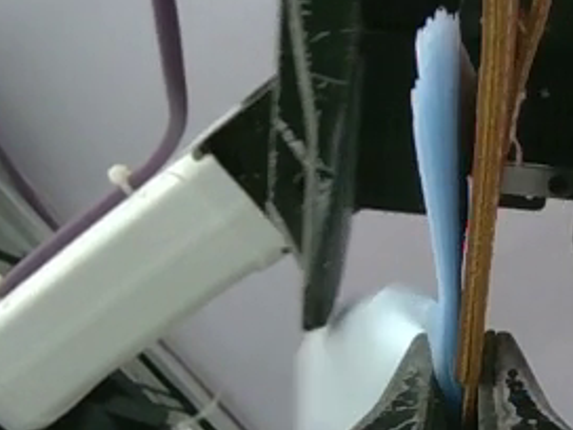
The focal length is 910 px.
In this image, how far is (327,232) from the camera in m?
0.210

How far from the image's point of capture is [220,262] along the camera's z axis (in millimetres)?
387

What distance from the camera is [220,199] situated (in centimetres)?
37.4

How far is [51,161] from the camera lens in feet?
2.561

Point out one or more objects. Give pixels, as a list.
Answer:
- blue sleeve (443, 178)

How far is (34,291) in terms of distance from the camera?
1.389 ft

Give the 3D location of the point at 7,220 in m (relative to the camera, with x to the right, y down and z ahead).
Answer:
(-0.212, 0.005, 0.782)

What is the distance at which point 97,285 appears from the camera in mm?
410

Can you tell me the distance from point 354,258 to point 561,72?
1.736ft

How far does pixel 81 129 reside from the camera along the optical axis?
76.3cm

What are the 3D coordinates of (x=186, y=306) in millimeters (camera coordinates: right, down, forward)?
(-40, 39, 406)

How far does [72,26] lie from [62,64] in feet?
0.103

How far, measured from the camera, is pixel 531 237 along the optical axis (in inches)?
28.08

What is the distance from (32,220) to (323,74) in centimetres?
59.9
